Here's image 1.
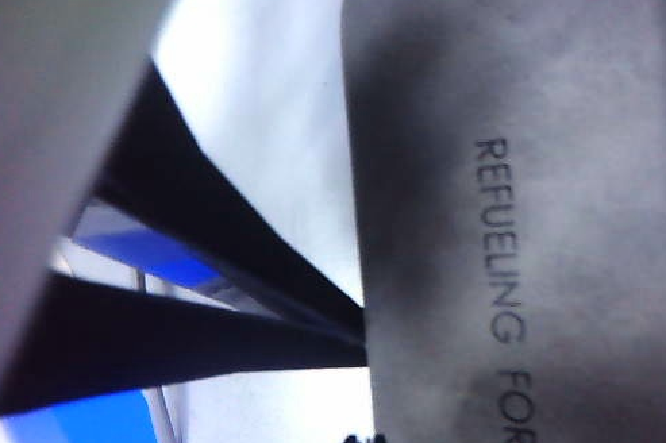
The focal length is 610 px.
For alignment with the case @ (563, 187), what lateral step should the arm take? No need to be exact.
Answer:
Right by 32 millimetres
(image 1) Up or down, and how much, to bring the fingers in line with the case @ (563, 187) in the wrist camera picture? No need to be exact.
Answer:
Up by 30 millimetres
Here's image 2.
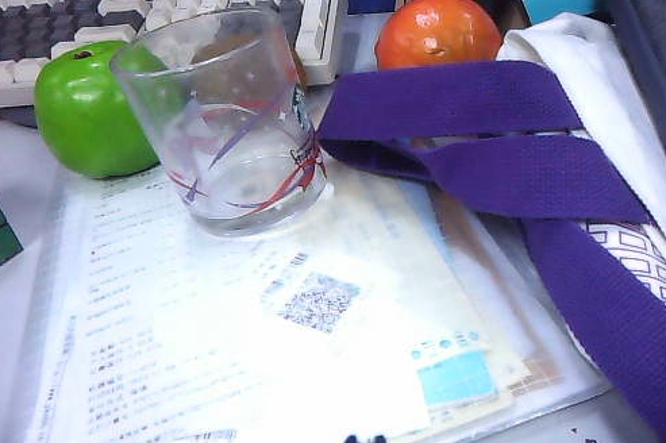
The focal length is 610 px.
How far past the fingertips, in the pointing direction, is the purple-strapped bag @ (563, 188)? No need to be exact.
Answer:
146 millimetres
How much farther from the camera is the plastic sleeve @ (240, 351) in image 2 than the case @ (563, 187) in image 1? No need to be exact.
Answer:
149 millimetres
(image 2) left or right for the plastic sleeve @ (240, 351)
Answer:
Left
